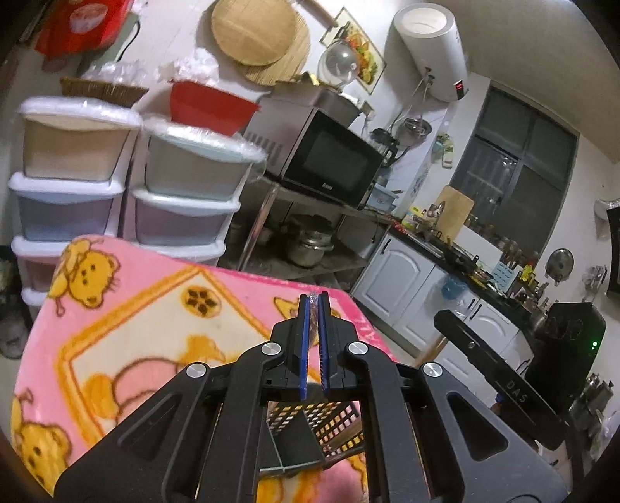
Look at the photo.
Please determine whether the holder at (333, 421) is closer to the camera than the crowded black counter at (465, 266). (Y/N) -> Y
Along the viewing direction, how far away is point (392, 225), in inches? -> In this image, the depth of point (392, 225) is roughly 65.4 inches.
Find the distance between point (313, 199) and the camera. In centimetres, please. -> Point (313, 199) has a depth from the camera of 85.9 centimetres.
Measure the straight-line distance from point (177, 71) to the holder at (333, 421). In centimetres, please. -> In the real scene, point (177, 71) and the holder at (333, 421) are separated by 75.6 centimetres, point to point.
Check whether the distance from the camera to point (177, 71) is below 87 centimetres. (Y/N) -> Y
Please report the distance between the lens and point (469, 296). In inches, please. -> The camera sees point (469, 296) at a depth of 52.6 inches.
